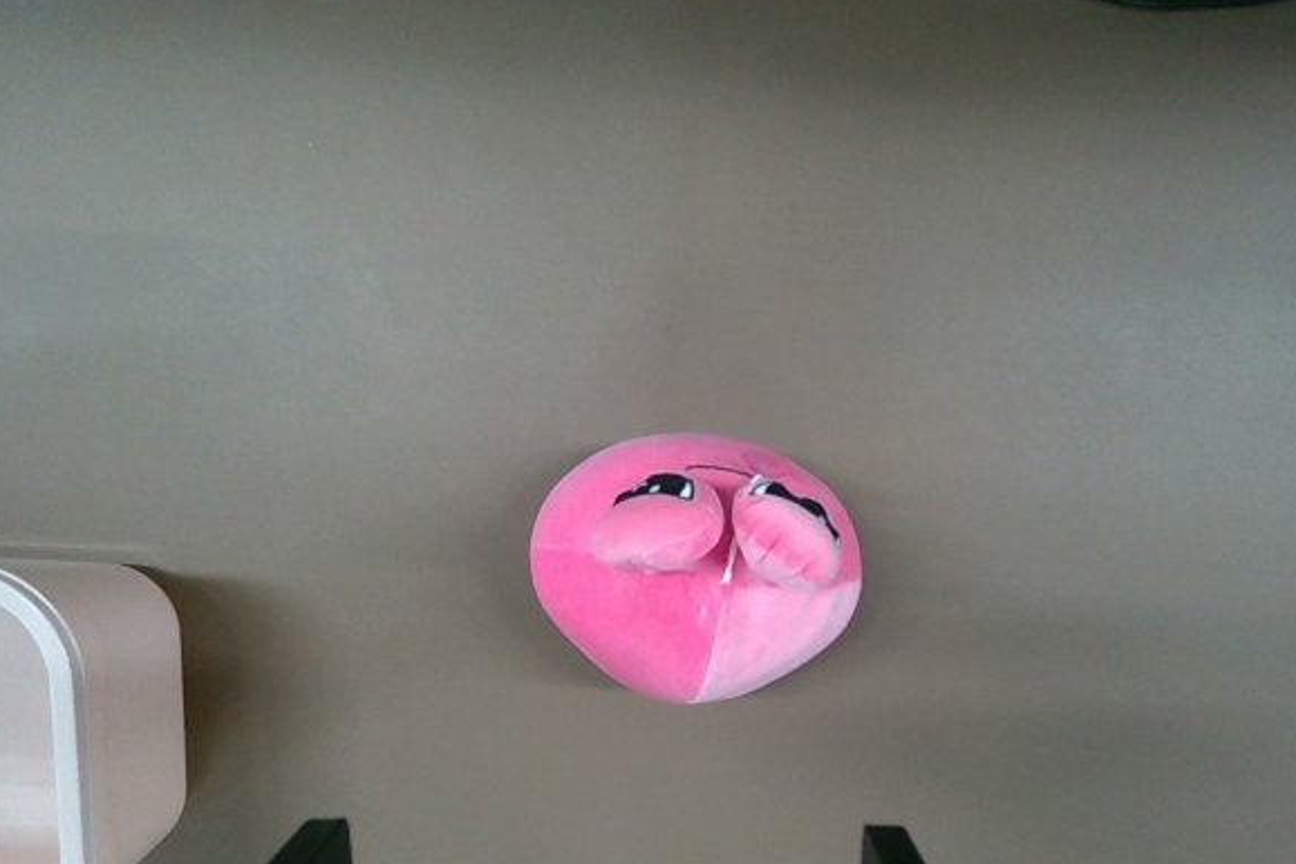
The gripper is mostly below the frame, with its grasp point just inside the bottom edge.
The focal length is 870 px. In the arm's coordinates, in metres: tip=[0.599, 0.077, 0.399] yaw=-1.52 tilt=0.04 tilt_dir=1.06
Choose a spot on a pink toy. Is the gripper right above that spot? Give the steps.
Pink toy: at (695, 585)
Spot straight below the gripper: (664, 606)
Error right in the image ≈ 0.015 m
Error up in the image ≈ 0.011 m
Image right, in the arm's axes = (cos(yaw), sin(yaw)) = (cos(-1.52), sin(-1.52)) = (0.051, -0.999)
Image up, in the arm's axes = (-sin(yaw), cos(yaw)) = (0.999, 0.051)
Move = error right × image right + error up × image up = 0.015 × (0.051, -0.999) + 0.011 × (0.999, 0.051) = (0.012, -0.014) m
Target = tip + move = (0.599, 0.077) + (0.012, -0.014) = (0.611, 0.063) m
Length of the move = √(0.012² + (-0.014)²) = 0.018 m
Lined up (within 0.02 m)? 0.018 < 0.02, so yes
